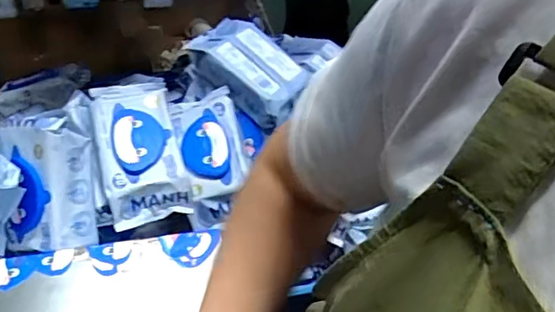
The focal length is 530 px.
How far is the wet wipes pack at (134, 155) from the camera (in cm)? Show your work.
Edges: (120, 85), (154, 222)
Actual size ≈ 19.4 cm
Size in pixels = √((154 - 120)² + (222 - 85)²) = 141 px
Distance from the camera = focal length · actual size / size in pixels = 530 · 19.4 / 141 = 72.9 cm
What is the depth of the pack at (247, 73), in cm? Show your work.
Edges: (194, 38), (287, 117)
Actual size ≈ 19.6 cm
Size in pixels = √((287 - 194)² + (117 - 38)²) = 122 px
Distance from the camera = focal length · actual size / size in pixels = 530 · 19.6 / 122 = 85.1 cm
